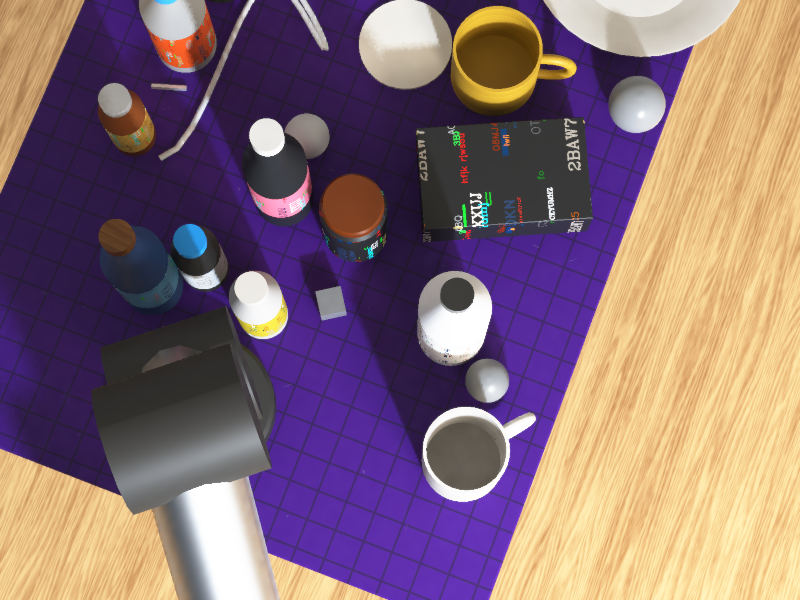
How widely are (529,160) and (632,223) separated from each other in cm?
90.4

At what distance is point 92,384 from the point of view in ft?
5.652

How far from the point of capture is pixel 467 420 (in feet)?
5.541

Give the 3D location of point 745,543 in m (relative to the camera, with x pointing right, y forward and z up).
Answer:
(0.494, 2.495, -0.348)

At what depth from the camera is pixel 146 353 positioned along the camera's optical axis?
58.73 inches

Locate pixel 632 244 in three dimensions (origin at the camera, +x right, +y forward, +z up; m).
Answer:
(0.343, 2.574, 0.082)

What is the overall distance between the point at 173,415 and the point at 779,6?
1598 millimetres

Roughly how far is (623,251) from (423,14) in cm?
87.1

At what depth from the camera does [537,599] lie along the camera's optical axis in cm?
248.1

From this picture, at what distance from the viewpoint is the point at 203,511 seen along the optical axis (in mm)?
1368

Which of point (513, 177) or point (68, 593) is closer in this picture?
point (513, 177)

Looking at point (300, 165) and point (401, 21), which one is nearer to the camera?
point (300, 165)

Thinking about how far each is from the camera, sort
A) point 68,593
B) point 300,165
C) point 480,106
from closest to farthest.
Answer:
point 300,165 < point 480,106 < point 68,593

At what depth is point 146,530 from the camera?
250.0 cm

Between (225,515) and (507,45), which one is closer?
(225,515)

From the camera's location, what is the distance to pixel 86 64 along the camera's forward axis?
1782 millimetres

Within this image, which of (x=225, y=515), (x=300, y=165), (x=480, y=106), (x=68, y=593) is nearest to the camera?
(x=225, y=515)

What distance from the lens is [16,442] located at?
1713mm

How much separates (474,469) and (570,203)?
0.275 metres

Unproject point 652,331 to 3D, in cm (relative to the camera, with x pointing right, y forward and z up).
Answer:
(36.9, 255.0, -4.6)

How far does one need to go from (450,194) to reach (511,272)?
0.353 feet

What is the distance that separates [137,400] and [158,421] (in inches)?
0.99

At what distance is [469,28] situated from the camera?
1.733 m
